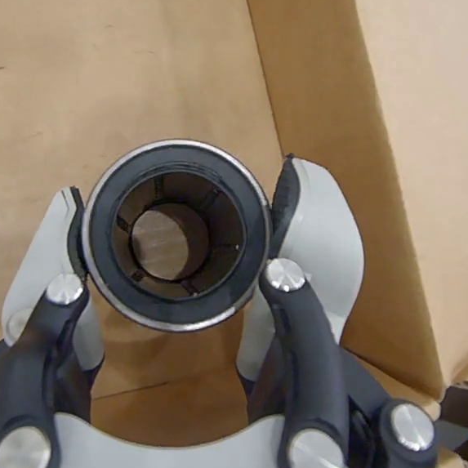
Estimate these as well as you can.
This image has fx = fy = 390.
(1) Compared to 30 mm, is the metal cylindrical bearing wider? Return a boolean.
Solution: true
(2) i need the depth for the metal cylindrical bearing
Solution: Its depth is about 101 mm.
